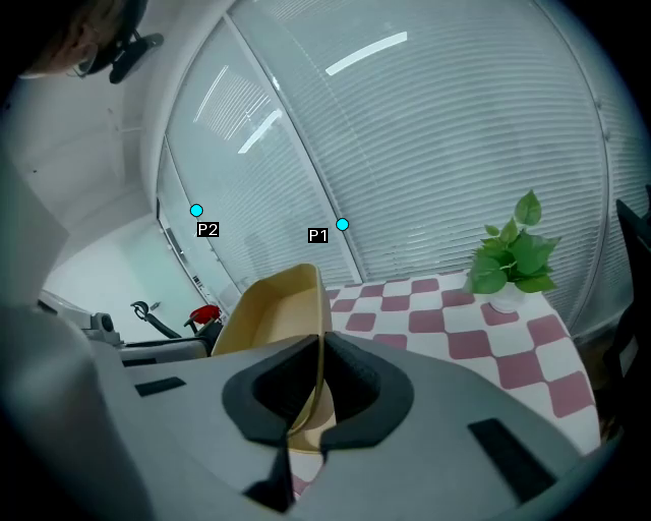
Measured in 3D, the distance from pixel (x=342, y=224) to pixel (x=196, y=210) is 1131 mm.
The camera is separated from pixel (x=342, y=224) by 532 mm.
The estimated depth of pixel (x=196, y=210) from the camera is 940 mm.
